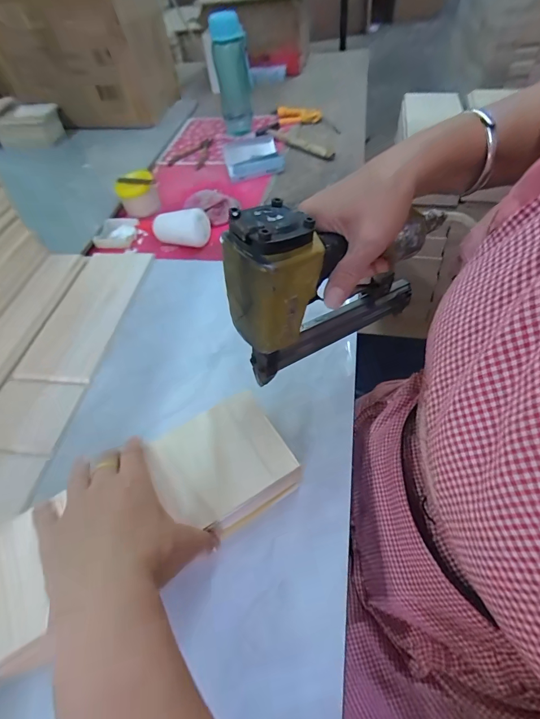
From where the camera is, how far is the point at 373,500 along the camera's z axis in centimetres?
38.3

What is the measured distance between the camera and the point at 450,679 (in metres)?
0.30

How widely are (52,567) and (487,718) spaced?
1.170 ft

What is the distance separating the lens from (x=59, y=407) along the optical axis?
452 mm

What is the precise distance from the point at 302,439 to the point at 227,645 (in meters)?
0.20

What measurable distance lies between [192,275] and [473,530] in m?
0.54

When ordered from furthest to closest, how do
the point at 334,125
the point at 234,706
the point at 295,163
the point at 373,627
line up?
1. the point at 334,125
2. the point at 295,163
3. the point at 373,627
4. the point at 234,706

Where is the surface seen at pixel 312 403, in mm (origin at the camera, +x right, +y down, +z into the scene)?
(52, 53, 430)

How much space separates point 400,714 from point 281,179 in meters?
0.87

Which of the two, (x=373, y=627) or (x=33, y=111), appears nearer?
(x=373, y=627)

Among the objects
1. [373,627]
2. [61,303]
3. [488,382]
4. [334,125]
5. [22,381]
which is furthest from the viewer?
[334,125]

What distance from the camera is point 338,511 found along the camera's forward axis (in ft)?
1.14

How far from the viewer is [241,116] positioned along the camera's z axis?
3.143 feet

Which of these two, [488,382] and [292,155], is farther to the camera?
[292,155]

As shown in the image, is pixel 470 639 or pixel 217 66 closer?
pixel 470 639

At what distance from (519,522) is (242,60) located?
1.05 meters

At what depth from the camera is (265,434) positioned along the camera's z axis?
0.34 metres

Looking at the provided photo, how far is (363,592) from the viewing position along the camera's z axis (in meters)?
0.39

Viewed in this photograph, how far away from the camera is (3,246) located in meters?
0.54

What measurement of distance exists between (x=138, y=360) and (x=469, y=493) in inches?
16.65

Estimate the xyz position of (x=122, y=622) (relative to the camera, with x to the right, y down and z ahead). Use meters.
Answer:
(-0.072, 0.129, 0.173)

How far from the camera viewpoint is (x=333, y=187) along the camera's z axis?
28.2 centimetres

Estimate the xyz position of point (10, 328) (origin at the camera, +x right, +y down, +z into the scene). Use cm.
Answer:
(-38.1, -4.5, 51.8)
